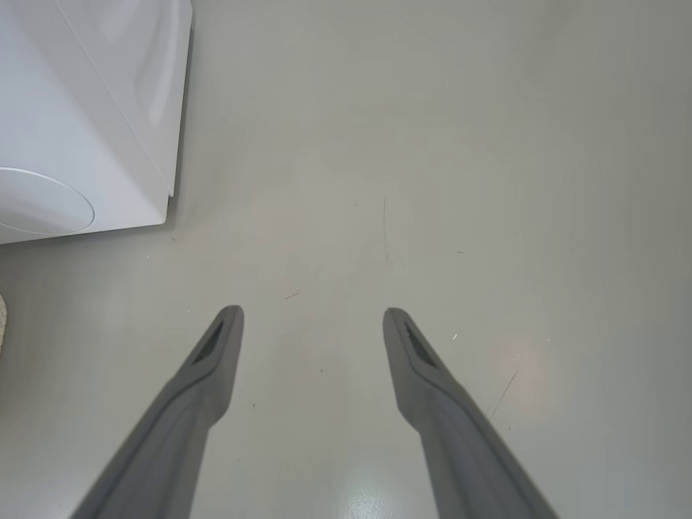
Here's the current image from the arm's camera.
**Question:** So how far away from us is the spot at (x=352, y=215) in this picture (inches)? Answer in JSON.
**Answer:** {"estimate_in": 14.7}

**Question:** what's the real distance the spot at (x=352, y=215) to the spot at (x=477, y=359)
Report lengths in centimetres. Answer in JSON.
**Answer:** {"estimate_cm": 17.6}

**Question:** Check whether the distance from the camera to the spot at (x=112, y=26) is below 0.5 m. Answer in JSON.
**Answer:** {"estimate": true}

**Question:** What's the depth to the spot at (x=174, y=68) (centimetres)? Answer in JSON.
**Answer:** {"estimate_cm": 39.7}

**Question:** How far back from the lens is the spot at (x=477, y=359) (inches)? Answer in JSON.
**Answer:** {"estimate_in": 12.2}

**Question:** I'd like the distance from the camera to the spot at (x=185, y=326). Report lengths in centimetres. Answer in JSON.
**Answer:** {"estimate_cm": 31.6}

